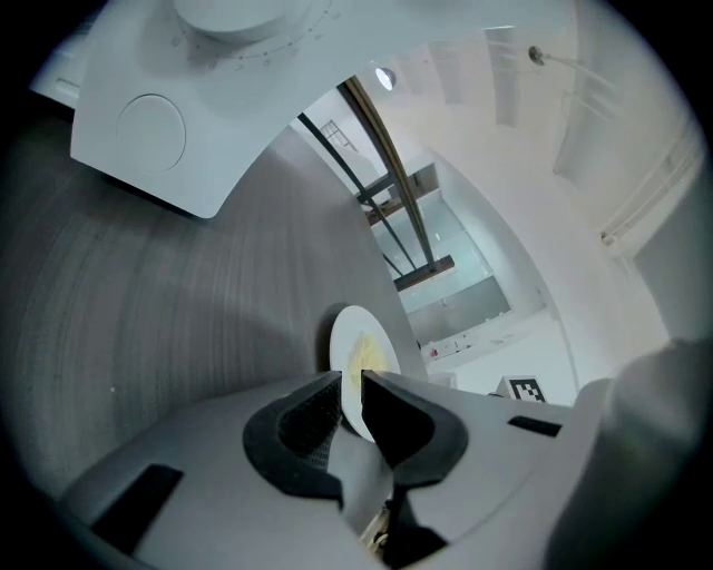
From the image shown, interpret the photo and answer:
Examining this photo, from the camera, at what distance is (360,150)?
12.552 ft

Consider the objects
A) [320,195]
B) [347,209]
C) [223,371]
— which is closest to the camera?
[223,371]

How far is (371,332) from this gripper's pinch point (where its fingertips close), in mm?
131

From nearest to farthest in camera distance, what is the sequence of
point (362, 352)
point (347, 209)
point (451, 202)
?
point (362, 352)
point (347, 209)
point (451, 202)

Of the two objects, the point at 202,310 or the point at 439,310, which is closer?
the point at 202,310

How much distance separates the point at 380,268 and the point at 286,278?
37.8cm

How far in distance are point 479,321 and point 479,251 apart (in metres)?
1.71

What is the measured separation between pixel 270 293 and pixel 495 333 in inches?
149.88

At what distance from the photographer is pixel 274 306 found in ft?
0.40

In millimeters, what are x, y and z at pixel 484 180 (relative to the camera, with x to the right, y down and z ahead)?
(2025, -1730, 2014)

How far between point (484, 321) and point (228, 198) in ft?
14.23

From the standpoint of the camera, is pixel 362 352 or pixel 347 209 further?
pixel 347 209

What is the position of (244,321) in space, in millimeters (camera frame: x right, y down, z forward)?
(-71, 20, 96)

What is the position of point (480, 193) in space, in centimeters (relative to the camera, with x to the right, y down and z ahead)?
(191.4, -149.1, 203.5)

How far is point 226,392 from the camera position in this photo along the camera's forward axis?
0.221 feet

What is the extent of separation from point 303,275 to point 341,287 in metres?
0.07

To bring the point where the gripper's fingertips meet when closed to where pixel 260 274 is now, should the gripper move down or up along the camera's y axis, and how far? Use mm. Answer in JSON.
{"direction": "up", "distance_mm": 66}

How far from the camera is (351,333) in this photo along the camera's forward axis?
0.662 feet

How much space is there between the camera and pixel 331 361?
0.14 m

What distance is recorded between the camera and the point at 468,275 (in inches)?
143.03

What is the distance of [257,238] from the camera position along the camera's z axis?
5.28 inches

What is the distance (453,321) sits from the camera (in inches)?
140.04

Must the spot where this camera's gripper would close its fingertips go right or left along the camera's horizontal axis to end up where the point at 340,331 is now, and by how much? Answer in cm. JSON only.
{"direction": "left", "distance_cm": 2.4}

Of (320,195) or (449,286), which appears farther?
(449,286)

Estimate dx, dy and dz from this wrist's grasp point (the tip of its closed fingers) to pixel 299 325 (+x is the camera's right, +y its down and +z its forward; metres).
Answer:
(-0.055, -0.024, 0.027)

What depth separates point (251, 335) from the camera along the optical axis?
0.10 meters

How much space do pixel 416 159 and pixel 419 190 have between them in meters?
1.41
